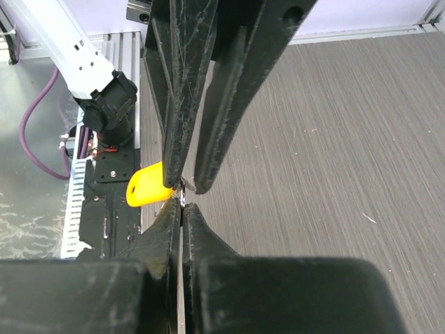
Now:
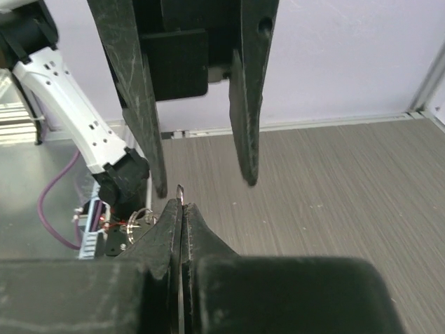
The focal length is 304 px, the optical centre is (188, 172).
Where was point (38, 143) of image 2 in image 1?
[12, 62]
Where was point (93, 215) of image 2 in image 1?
[80, 142]
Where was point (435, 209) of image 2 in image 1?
[429, 133]
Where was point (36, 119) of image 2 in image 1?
[6, 33]
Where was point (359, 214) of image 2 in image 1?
[353, 138]
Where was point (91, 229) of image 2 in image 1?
[79, 156]
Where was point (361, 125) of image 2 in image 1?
[367, 40]
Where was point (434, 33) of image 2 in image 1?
out of view
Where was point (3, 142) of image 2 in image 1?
out of view
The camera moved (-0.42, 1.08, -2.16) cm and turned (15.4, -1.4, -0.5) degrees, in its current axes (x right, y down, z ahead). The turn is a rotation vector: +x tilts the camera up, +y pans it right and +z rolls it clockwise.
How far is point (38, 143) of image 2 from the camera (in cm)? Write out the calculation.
Match in image 1: (12, 62)
Lens distortion: small
Corrected for the turn = (12, 62) rotated by (-15.4, 1.4, 0.5) degrees = (32, 148)
Parallax in x = 32 − 38 = -6 px, too small to triangulate
Depth ≈ 78.0 cm
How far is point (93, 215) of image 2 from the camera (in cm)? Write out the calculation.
Match in image 1: (80, 142)
Lens distortion: small
Corrected for the turn = (80, 142) rotated by (-15.4, 1.4, 0.5) degrees = (87, 223)
Parallax in y = 223 − 215 = 8 px, too small to triangulate
Depth ≈ 60.8 cm
